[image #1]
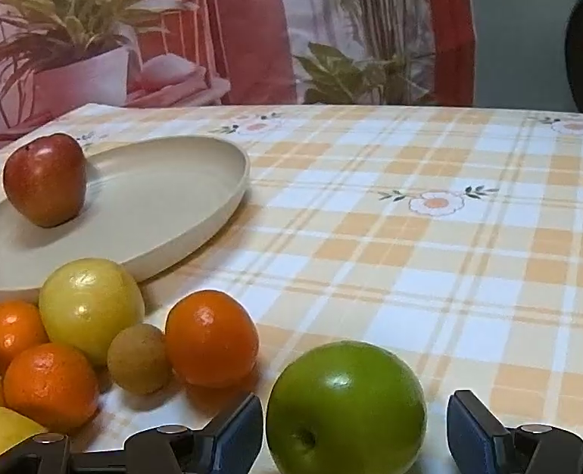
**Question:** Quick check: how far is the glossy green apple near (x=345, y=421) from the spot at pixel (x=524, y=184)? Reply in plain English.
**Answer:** Just about 24.4 centimetres.

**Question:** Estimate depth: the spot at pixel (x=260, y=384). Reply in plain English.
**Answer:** It's 21.1 centimetres away.

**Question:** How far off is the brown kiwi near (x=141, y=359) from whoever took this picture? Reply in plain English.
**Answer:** Roughly 20.7 centimetres from the viewpoint.

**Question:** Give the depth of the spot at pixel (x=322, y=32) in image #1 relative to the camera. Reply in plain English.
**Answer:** Close to 89.6 centimetres.

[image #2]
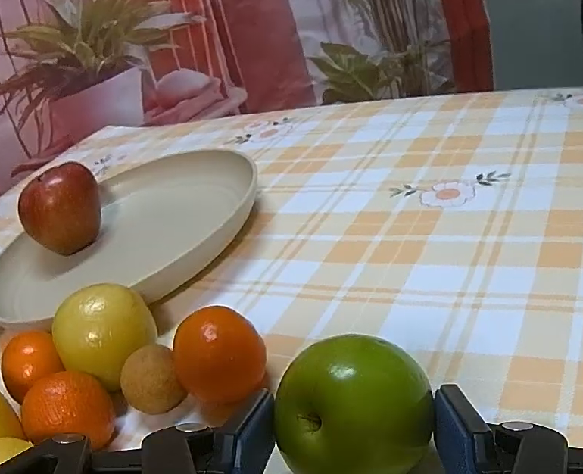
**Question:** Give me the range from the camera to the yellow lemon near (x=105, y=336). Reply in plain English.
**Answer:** It's roughly 22.2 centimetres from the lens.

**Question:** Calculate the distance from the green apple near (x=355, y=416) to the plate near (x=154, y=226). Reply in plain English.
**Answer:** Best guess: 27.3 centimetres.

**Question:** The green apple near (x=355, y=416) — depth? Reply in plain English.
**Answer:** Estimated at 12.0 centimetres.

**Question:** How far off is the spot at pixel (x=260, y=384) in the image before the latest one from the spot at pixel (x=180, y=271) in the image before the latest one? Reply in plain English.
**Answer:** Somewhere around 10.5 centimetres.

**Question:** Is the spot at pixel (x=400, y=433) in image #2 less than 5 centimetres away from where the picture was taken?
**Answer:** No.

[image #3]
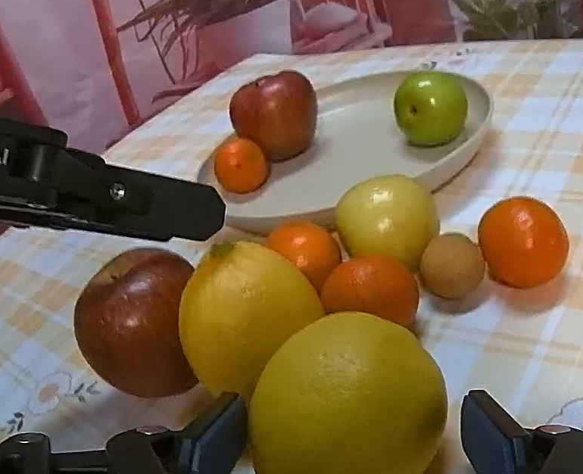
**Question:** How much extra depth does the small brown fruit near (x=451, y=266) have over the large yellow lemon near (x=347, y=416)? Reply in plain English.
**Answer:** The gap is 9.8 centimetres.

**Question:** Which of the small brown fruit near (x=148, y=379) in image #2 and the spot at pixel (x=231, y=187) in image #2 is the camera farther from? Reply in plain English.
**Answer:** It would be the spot at pixel (x=231, y=187) in image #2.

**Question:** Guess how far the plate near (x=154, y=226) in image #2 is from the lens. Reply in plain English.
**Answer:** 36.8 centimetres or so.

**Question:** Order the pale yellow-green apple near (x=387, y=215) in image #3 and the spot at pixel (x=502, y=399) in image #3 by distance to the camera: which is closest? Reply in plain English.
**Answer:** Going with the spot at pixel (x=502, y=399) in image #3.

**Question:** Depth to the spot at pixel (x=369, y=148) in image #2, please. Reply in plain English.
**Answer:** 39.7 centimetres from the camera.

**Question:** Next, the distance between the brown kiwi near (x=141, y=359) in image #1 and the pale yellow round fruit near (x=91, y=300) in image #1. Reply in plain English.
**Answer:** I get 3.4 centimetres.

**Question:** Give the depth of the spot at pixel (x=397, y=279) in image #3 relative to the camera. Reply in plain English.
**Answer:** 21.1 centimetres or so.

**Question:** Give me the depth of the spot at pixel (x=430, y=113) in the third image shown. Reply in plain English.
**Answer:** Roughly 31.9 centimetres from the viewpoint.

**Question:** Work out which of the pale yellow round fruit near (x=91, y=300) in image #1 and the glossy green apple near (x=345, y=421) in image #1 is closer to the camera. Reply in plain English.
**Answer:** The glossy green apple is nearer the lens.

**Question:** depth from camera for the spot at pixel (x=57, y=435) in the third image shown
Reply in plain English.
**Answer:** It's about 24.7 centimetres away.

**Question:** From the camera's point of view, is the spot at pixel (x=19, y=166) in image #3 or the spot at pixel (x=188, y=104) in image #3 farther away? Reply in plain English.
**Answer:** The spot at pixel (x=188, y=104) in image #3 is further away.

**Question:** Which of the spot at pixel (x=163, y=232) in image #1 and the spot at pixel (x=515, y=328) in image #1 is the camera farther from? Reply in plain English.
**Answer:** The spot at pixel (x=163, y=232) in image #1 is deeper.

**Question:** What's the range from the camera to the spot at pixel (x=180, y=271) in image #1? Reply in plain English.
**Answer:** Roughly 29.7 centimetres from the viewpoint.

